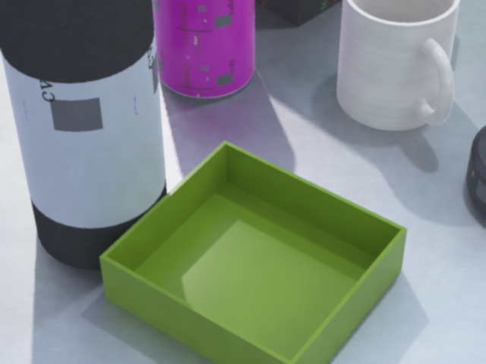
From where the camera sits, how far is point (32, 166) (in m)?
0.674

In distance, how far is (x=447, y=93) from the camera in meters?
0.748

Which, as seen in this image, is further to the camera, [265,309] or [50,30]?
[265,309]

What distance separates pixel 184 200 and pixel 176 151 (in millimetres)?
75

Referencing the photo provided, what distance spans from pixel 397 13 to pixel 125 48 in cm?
29.0

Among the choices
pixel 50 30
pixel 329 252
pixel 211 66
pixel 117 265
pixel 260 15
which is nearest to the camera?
pixel 50 30

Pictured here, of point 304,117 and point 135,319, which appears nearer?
point 135,319

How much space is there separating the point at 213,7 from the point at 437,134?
18.4cm

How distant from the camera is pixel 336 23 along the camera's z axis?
0.904 meters

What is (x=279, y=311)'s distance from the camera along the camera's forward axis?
2.269 ft

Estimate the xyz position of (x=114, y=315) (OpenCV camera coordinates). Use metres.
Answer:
(-0.079, 0.082, 0.694)

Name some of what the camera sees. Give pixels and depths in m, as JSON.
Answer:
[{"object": "mug", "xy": [396, 61], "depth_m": 0.768}]

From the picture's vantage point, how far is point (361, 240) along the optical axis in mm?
721

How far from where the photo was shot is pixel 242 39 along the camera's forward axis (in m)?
0.811

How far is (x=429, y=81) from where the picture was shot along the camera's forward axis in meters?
0.787

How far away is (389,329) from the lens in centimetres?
68.5

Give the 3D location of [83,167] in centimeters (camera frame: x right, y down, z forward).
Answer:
(-9.2, -0.9, 65.5)

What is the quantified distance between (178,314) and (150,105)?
12.3cm
